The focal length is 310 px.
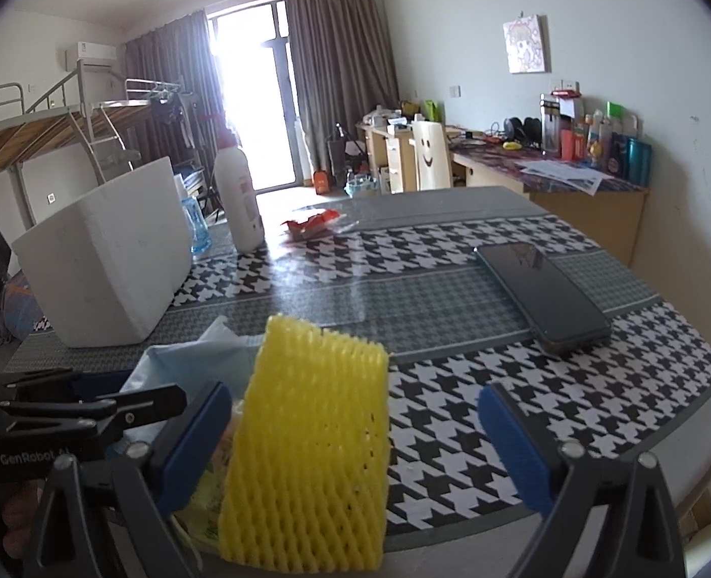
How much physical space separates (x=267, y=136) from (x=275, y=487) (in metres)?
4.004

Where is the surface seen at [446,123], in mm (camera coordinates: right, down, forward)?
(722, -1322, 2136)

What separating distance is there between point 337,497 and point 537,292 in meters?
0.226

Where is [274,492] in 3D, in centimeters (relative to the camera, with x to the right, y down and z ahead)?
(-3.1, 7.8, 9.8)

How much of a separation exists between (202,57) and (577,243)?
4.114m

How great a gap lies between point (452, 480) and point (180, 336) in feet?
0.866

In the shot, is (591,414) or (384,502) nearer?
(384,502)

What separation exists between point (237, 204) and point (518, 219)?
0.396m

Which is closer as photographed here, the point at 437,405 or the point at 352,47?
the point at 437,405

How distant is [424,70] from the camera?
2216 millimetres

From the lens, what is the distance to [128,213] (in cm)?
24.2

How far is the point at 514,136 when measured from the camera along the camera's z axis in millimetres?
1035

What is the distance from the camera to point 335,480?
0.109 m

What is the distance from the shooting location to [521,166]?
0.706m

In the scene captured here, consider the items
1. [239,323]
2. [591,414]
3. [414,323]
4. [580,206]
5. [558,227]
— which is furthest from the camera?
[580,206]

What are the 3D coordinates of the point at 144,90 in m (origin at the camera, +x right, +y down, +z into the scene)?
(-1.873, -1.789, 1.850)

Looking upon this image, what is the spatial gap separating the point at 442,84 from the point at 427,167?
4.734ft

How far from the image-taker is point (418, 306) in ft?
0.861

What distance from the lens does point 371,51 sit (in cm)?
284.8

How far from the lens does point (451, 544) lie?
10.3 centimetres

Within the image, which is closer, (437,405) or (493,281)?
(437,405)

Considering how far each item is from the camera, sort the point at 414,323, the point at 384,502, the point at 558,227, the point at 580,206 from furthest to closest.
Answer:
the point at 580,206 > the point at 558,227 > the point at 414,323 > the point at 384,502

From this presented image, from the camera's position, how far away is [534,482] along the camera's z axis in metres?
0.059
